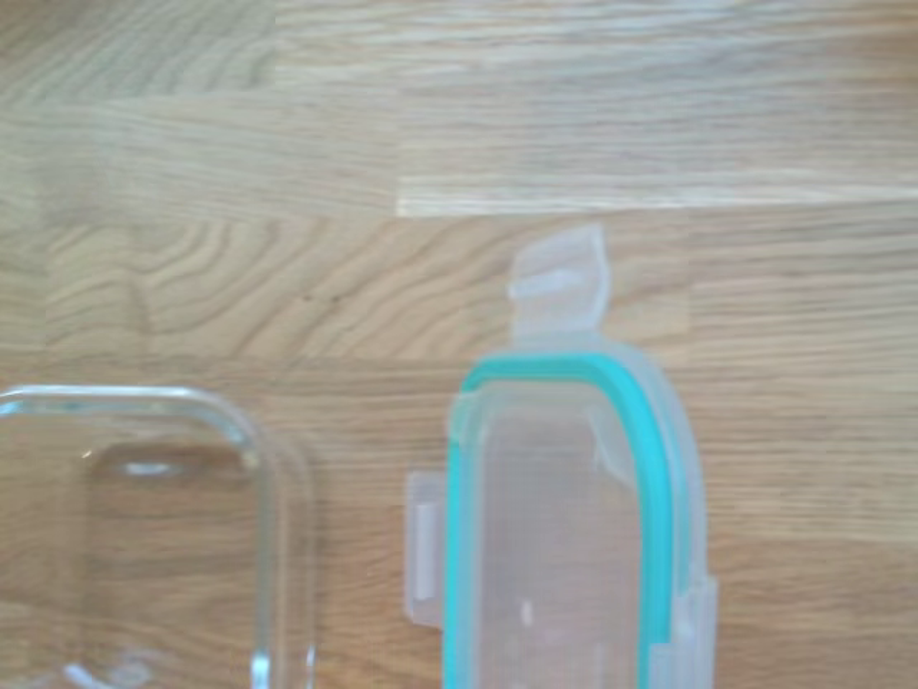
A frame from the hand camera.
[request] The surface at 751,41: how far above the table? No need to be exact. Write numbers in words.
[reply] Zero centimetres.
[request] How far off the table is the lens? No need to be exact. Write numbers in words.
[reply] Twenty-seven centimetres.
